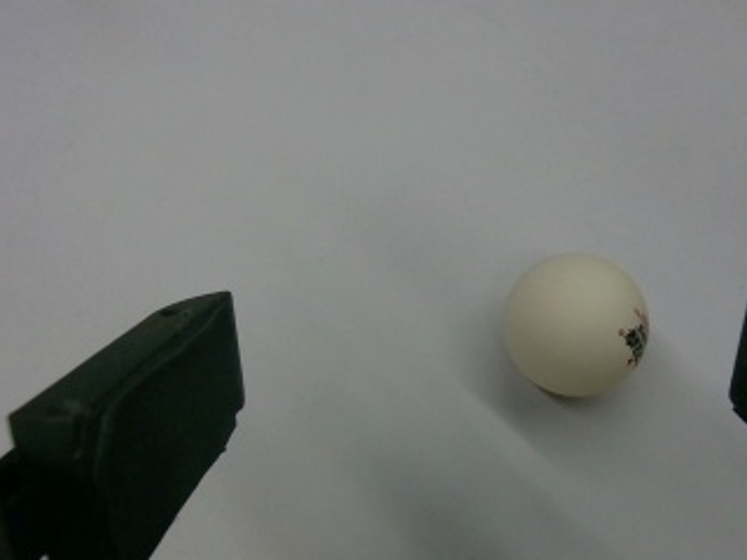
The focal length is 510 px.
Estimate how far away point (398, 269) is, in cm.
16.8
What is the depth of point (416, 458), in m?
0.139
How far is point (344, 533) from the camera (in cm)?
12.9
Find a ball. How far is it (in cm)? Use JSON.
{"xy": [577, 323], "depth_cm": 12.6}
